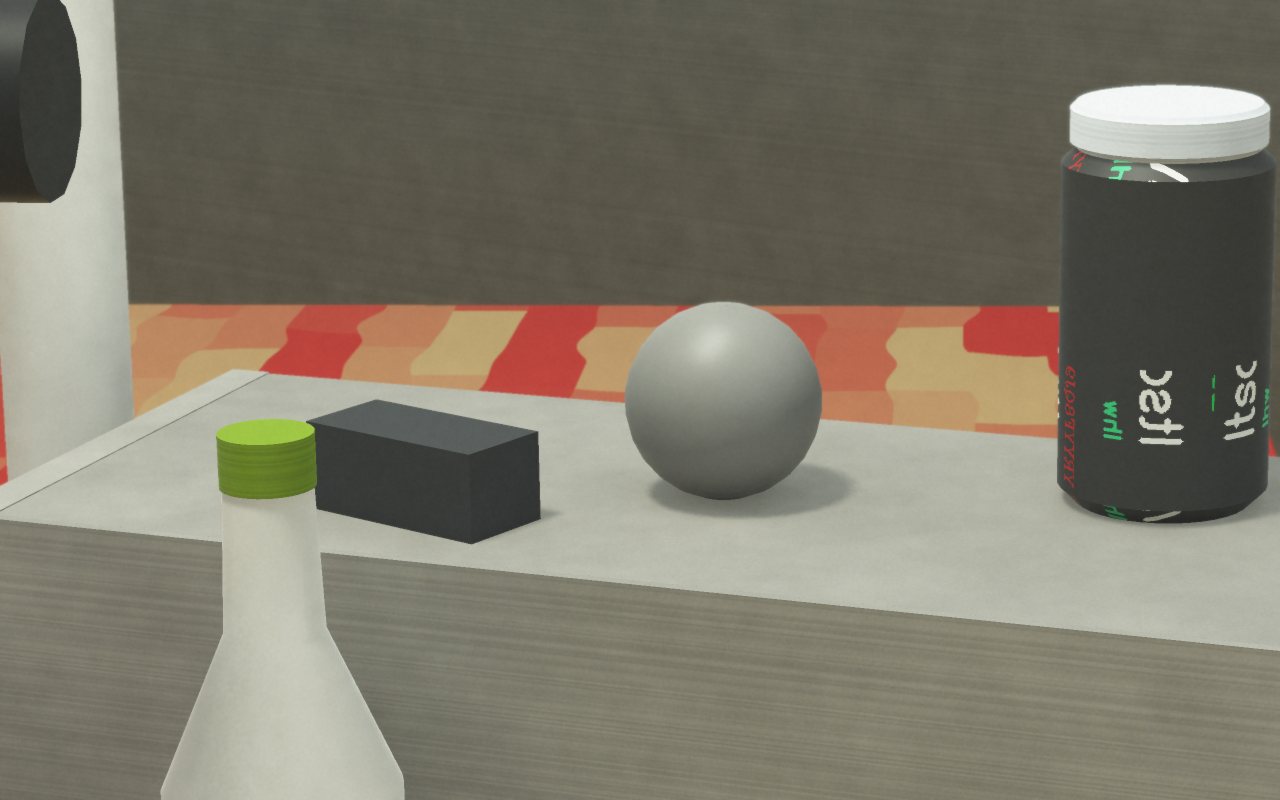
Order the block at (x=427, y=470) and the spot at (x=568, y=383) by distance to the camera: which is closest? the block at (x=427, y=470)
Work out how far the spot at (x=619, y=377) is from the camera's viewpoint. 231.3 centimetres
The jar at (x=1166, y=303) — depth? 109.7 centimetres
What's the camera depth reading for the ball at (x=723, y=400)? 112.1 centimetres
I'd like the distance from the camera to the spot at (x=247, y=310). 252.5 centimetres
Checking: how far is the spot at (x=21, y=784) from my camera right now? 117.6 centimetres
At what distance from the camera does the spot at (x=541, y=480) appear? 118.6 centimetres
